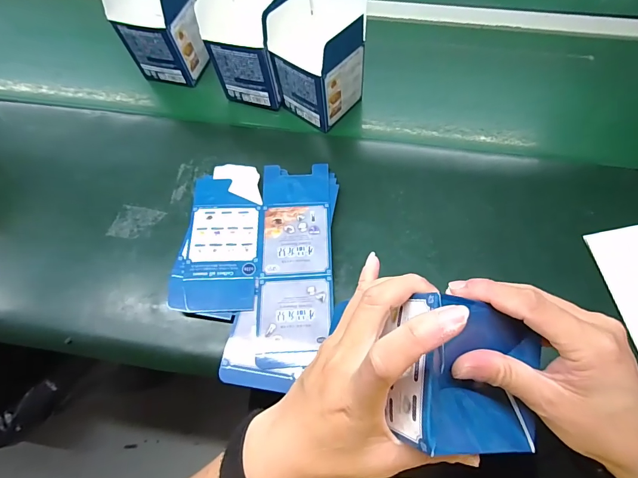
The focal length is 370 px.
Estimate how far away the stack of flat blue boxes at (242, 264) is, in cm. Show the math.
Opposite edges: (252, 167), (252, 388)
Actual span ≈ 24.8 cm
Span in pixels = 388 - 167 = 221 px
Depth = focal length × actual span / span in pixels = 370 × 24.8 / 221 = 41.5 cm
